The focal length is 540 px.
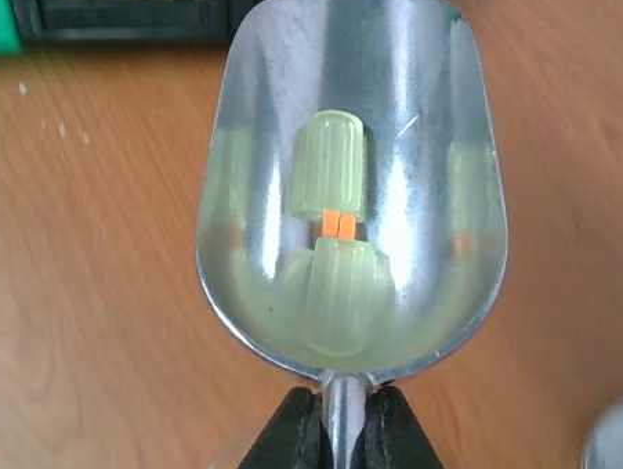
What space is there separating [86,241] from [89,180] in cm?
3.8

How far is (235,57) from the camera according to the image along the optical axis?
12.1cm

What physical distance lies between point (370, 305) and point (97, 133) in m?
0.279

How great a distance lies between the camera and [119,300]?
0.295 metres

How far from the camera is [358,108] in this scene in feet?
0.397

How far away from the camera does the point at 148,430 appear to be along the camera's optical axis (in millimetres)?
272

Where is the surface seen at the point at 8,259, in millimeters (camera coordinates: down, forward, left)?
(13, 300, 164)

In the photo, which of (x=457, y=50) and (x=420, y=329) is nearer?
(x=420, y=329)

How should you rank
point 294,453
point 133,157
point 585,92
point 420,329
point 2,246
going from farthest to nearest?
point 585,92 → point 133,157 → point 2,246 → point 420,329 → point 294,453

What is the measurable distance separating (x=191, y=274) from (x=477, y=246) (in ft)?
0.741

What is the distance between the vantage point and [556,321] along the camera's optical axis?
30.3 cm

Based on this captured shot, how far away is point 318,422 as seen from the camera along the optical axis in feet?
0.269

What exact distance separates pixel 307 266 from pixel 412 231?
0.022 m

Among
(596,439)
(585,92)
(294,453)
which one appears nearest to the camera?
(294,453)

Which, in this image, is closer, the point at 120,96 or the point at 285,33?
the point at 285,33

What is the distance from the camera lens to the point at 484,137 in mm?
109

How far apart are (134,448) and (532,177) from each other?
276 mm

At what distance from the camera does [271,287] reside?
103 millimetres

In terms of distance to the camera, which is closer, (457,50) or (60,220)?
(457,50)

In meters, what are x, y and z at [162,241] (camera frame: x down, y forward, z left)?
(0.004, 0.309, 0.084)

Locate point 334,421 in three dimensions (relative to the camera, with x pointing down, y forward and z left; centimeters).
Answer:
(2.7, 7.8, -0.3)

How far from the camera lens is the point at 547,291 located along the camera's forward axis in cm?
30.9

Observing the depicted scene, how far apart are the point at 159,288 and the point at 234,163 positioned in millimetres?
205
